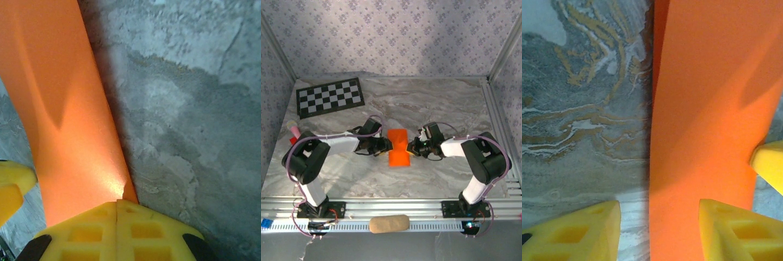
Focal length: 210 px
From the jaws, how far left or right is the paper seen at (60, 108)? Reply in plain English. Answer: 28 mm to the left, roughly.
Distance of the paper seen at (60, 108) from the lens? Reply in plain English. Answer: Maybe 106 mm.
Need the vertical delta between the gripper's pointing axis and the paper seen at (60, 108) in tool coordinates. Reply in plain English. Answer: The paper seen at (60, 108) is 36 mm up.
